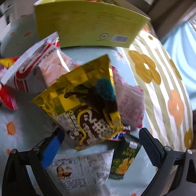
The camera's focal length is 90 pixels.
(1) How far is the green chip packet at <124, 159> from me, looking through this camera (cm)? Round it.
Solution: 13
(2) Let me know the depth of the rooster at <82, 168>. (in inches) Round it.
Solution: 4
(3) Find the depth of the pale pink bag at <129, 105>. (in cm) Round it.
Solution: 15
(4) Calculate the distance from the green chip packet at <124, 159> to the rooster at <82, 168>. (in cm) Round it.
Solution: 8
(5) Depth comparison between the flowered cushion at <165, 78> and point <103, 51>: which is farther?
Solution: flowered cushion at <165, 78>
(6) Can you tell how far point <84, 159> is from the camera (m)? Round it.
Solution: 0.11
